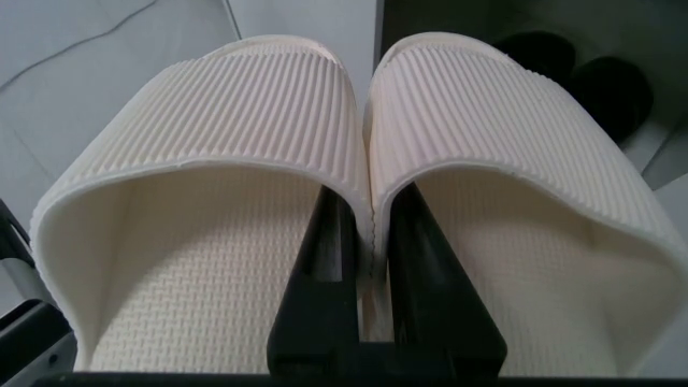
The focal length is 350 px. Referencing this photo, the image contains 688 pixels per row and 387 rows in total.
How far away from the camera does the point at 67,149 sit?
39.74 inches

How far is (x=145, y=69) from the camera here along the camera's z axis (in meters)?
1.006

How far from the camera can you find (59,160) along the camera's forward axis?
100.4 centimetres

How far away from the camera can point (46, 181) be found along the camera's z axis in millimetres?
992
